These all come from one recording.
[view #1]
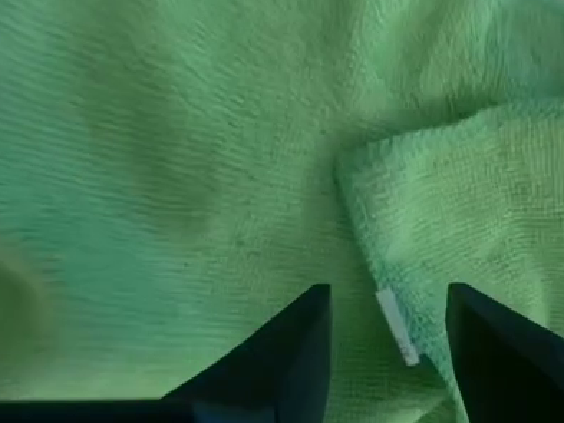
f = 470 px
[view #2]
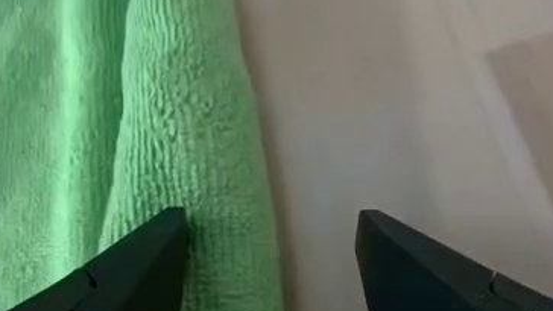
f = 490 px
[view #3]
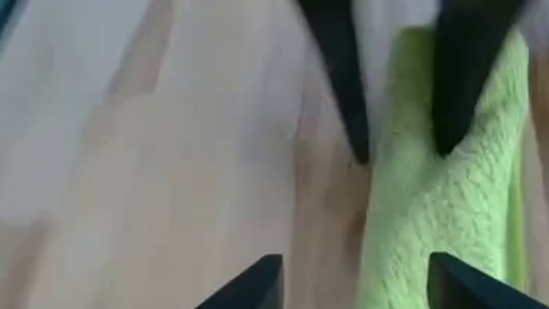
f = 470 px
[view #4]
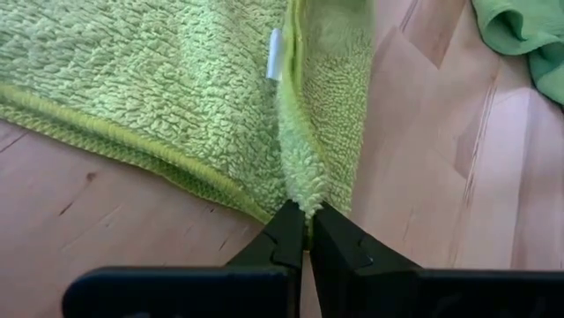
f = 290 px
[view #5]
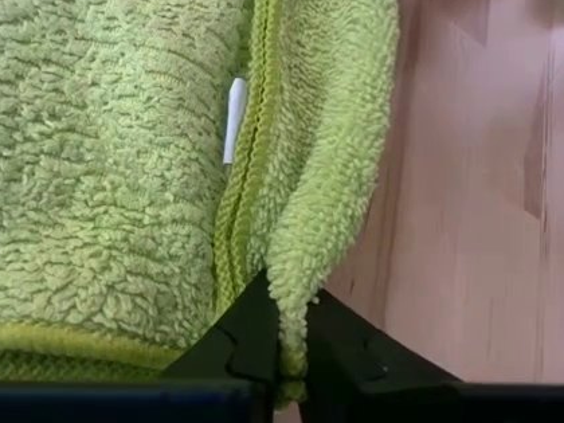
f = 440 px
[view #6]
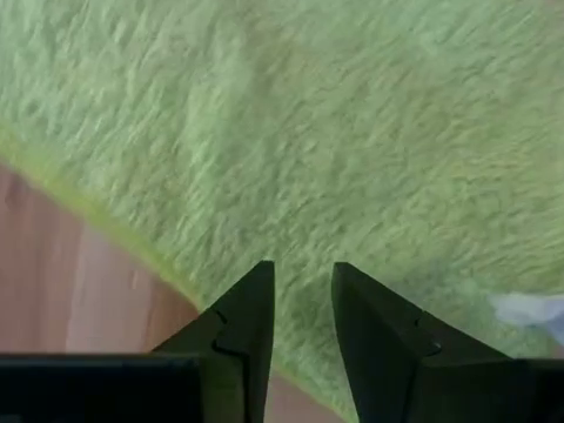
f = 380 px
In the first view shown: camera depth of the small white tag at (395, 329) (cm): 14
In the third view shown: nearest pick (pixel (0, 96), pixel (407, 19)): pixel (407, 19)
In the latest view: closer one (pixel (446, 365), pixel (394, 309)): pixel (446, 365)
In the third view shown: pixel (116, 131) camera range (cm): 25
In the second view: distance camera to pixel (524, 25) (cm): 14
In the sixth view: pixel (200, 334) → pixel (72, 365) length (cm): 3
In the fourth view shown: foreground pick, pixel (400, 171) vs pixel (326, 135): pixel (326, 135)
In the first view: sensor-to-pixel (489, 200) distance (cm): 14
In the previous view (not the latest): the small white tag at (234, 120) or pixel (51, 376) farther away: small white tag at (234, 120)
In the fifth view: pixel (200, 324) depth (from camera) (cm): 10
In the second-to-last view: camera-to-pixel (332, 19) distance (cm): 13
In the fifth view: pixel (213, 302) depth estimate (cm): 11
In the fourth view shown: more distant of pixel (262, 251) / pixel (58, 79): pixel (58, 79)
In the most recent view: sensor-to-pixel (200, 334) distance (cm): 6
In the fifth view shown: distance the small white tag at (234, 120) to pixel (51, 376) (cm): 8
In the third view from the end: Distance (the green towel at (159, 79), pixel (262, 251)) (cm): 8
